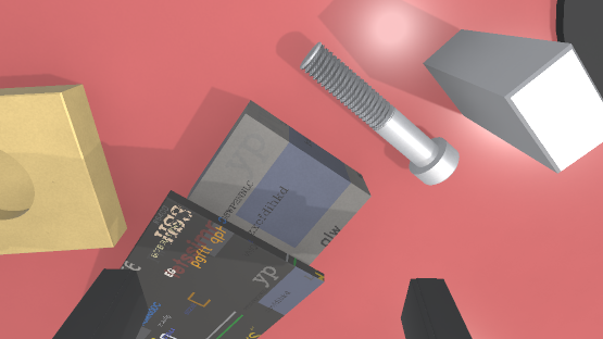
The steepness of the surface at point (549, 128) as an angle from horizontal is 0 degrees.
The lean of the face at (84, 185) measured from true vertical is 89 degrees.
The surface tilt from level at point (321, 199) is 0 degrees.
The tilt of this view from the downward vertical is 25 degrees.
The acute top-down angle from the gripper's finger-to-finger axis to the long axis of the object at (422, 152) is 38 degrees.
